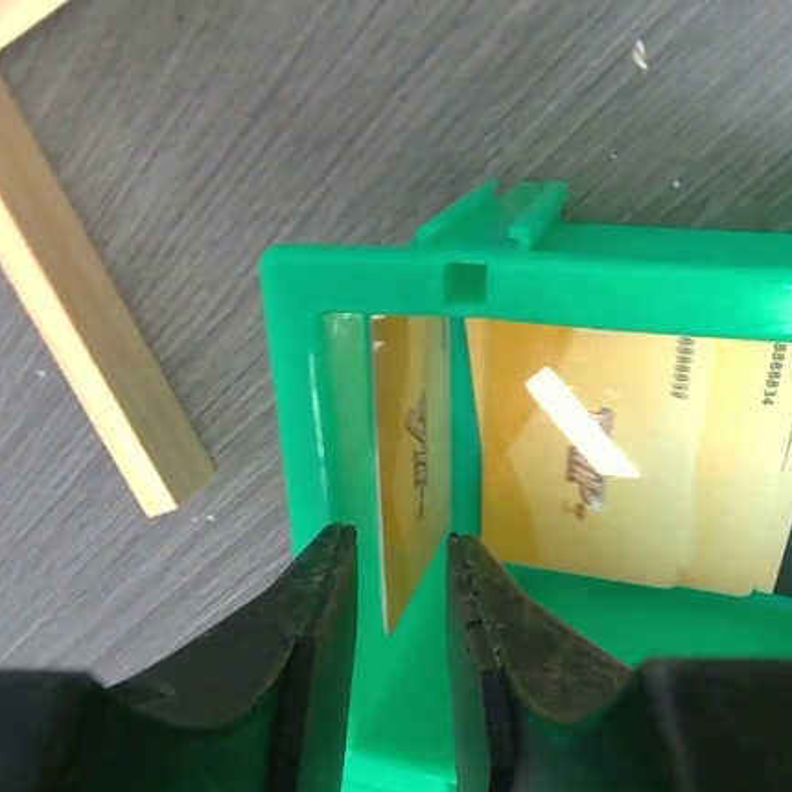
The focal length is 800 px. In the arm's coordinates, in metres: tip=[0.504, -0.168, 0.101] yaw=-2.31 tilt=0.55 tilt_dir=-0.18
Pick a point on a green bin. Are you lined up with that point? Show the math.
Green bin: at (735, 284)
Spot straight below the gripper: (483, 415)
Gap right in the image ≈ 0.052 m
Gap up in the image ≈ 0.053 m
Image right, in the arm's axes = (cos(yaw), sin(yaw)) = (cos(-2.31), sin(-2.31)) = (-0.674, -0.739)
Image up, in the arm's axes = (-sin(yaw), cos(yaw)) = (0.739, -0.674)
Move = gap right · image right + gap up · image up = 0.052 · (-0.674, -0.739) + 0.053 · (0.739, -0.674) = (0.004, -0.074) m
Target = tip + move = (0.504, -0.168) + (0.004, -0.074) = (0.508, -0.242) m
Length of the move = √(0.004² + (-0.074)²) = 0.074 m
Lined up (within 0.02 m)? 0.074 ≥ 0.02, so no
